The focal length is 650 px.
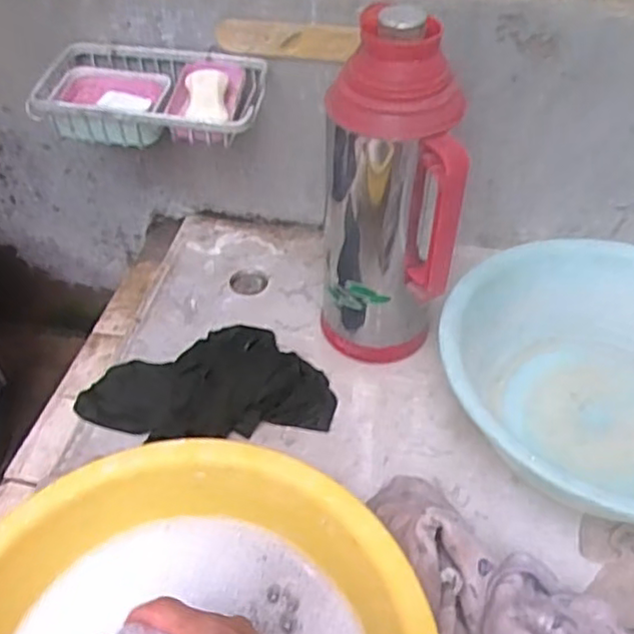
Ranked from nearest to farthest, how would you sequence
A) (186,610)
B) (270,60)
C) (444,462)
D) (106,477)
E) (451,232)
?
(186,610) → (106,477) → (451,232) → (444,462) → (270,60)

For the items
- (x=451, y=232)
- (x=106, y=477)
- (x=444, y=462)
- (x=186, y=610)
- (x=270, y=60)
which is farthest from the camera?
(x=270, y=60)

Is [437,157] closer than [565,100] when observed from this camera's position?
Yes

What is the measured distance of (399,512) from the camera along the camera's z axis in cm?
56.7

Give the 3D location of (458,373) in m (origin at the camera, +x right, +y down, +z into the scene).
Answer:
(0.129, 0.051, 0.600)

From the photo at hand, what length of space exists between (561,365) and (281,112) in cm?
44.3

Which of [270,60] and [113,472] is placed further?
[270,60]

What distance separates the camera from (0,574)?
48.0cm

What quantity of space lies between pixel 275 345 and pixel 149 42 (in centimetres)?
38.4

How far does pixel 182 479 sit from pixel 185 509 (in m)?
0.028

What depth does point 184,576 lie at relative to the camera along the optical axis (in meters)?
0.527

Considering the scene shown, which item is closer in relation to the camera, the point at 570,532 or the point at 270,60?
the point at 570,532

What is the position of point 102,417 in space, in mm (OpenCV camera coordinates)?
(-227, 106, 690)

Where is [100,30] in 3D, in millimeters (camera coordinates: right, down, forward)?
(-257, -341, 765)

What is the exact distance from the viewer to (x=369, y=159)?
596mm

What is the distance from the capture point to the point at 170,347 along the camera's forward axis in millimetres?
766

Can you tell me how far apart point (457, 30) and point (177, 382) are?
0.473 m

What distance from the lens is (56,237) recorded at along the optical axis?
1056 millimetres

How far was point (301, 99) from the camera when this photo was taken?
2.540ft

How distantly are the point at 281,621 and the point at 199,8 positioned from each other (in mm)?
629

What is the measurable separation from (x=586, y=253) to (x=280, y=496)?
1.488 ft

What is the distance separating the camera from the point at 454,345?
62.3cm

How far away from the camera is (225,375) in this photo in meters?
0.689
